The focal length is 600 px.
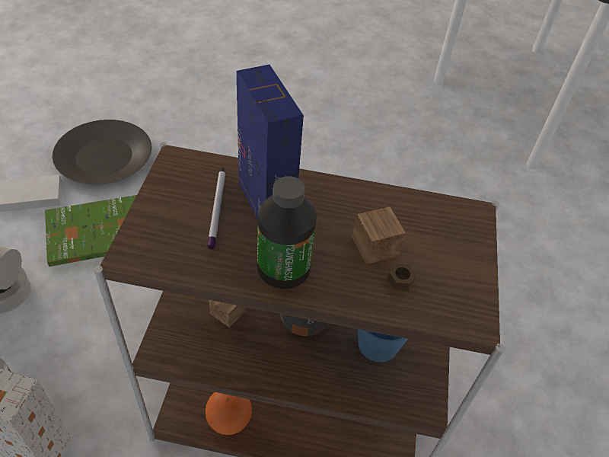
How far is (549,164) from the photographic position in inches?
58.99

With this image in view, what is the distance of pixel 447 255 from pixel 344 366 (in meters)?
0.242

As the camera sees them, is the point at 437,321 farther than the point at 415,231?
No

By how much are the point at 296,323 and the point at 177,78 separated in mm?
1020

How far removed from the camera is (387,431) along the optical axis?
39.56 inches

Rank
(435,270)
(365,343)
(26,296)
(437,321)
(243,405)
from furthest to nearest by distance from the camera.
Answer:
(26,296) → (243,405) → (365,343) → (435,270) → (437,321)

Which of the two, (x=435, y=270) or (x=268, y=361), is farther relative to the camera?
(x=268, y=361)

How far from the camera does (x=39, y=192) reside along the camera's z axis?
1.298m

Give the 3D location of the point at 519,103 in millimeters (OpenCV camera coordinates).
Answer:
(592, -342, 1657)

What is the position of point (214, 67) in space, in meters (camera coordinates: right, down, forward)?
(-0.251, -0.448, 1.676)

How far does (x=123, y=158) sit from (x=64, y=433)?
0.669 metres

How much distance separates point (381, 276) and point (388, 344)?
0.159 meters

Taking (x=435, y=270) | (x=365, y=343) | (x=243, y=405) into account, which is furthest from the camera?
(x=243, y=405)

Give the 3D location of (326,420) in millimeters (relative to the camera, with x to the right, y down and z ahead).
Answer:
(36, 321, 1011)

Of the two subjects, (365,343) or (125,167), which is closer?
(365,343)

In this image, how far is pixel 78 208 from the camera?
128.6 cm

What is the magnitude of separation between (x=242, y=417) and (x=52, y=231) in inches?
23.24

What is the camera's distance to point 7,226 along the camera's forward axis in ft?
4.132

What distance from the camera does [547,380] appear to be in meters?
1.106

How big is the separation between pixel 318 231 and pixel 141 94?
104.6 centimetres

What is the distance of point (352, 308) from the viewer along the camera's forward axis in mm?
630

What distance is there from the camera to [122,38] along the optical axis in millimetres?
1740

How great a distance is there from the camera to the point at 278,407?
102.0cm
